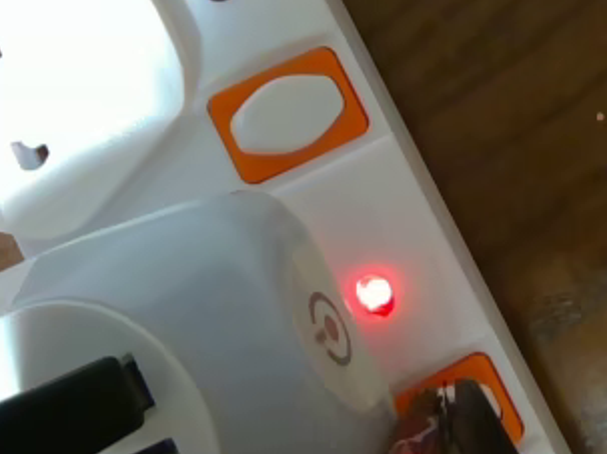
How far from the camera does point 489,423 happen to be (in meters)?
0.080

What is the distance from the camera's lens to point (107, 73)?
0.345 ft

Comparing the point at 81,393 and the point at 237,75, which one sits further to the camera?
the point at 237,75

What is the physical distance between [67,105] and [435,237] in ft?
0.202

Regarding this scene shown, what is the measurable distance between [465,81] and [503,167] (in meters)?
0.017

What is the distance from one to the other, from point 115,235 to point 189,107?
28 millimetres

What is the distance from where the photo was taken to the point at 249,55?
10.3 centimetres

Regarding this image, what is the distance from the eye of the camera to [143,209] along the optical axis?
4.29 inches

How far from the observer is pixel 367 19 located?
0.118m

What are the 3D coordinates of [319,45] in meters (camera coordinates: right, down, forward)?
(0.003, -0.029, 0.104)

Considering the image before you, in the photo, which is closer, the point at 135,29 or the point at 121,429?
the point at 121,429

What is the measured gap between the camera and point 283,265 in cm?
7.8

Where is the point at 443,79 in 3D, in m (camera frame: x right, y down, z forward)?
(0.025, -0.027, 0.115)

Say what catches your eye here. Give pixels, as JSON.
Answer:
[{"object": "orange switch", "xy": [499, 403]}]

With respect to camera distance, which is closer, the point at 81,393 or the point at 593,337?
the point at 81,393

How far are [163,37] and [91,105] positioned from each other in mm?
16

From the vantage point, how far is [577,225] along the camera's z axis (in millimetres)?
109

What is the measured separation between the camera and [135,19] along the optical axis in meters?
0.102
